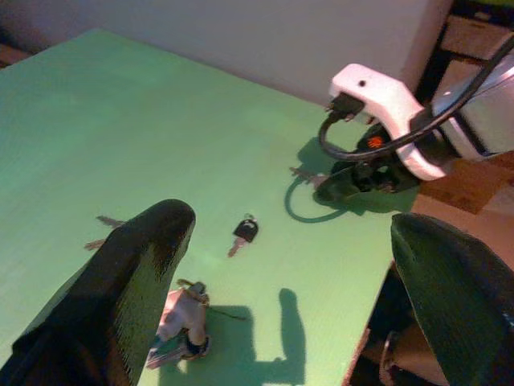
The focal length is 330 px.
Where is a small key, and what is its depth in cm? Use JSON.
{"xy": [246, 229], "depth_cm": 30.7}
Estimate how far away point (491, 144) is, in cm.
21.5
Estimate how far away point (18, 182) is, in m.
0.342
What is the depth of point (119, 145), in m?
0.380
